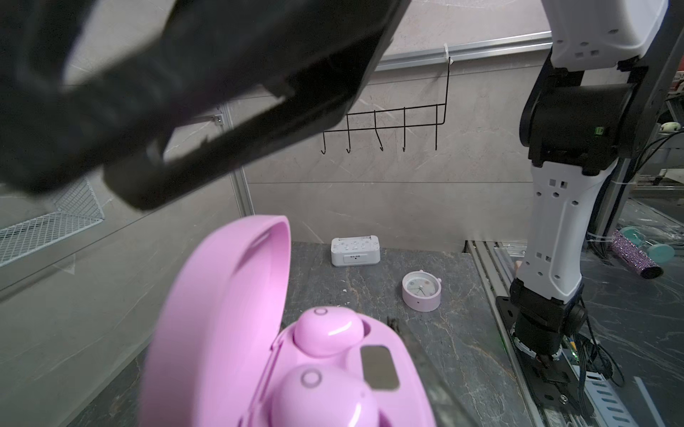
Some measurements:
Question: depth of point (445, 219)
Give it in cm.
Answer: 72.4

Question: Next, the distance between point (514, 388) and point (66, 244). Give it in cm.
Answer: 77.9

Question: Say the depth of point (79, 263). Give it in cm.
Answer: 43.1

Question: How far off is point (445, 219) from point (469, 307), in cm?
Answer: 26.9

Question: How long would a straight line from point (518, 232) to point (368, 287) be, in cm?
Answer: 47.0

Question: How far does the camera sit from point (368, 287), in cm?
Answer: 59.7

